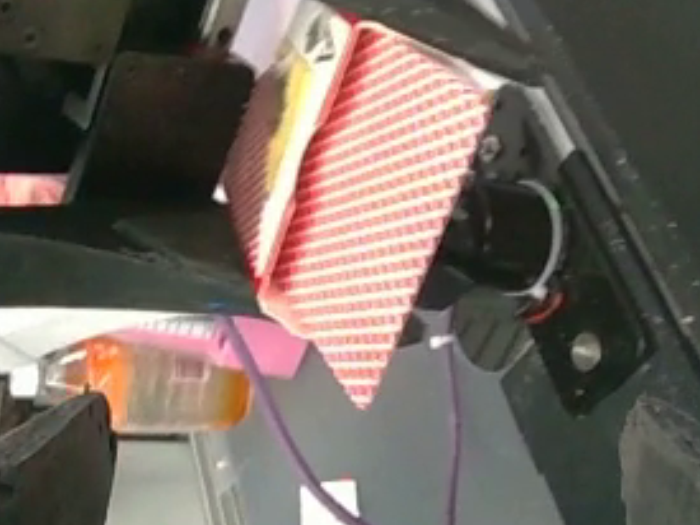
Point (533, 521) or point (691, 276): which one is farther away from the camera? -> point (533, 521)
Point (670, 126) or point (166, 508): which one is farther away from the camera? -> point (166, 508)
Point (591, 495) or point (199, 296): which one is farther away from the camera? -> point (591, 495)
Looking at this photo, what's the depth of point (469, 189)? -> 21 in
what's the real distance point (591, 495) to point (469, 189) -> 7 in
